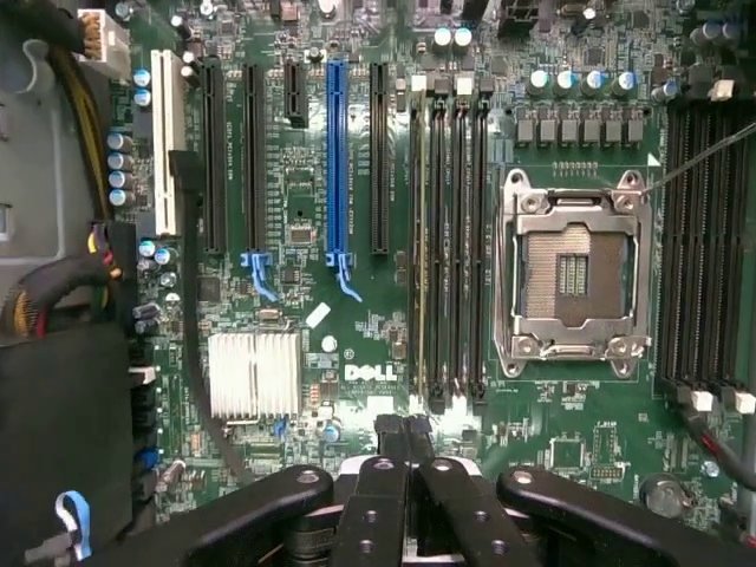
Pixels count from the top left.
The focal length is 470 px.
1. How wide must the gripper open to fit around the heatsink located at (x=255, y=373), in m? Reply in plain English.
For the heatsink located at (x=255, y=373), the width is 0.045 metres.
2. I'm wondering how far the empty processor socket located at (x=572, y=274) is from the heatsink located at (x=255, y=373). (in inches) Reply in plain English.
Going straight from the heatsink located at (x=255, y=373) to the empty processor socket located at (x=572, y=274) covers 6.5 inches.
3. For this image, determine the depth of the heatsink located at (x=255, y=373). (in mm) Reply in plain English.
The distance from the camera to the heatsink located at (x=255, y=373) is 232 millimetres.
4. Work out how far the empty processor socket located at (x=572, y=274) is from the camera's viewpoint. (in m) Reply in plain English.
In this image, the depth of the empty processor socket located at (x=572, y=274) is roughly 0.231 metres.
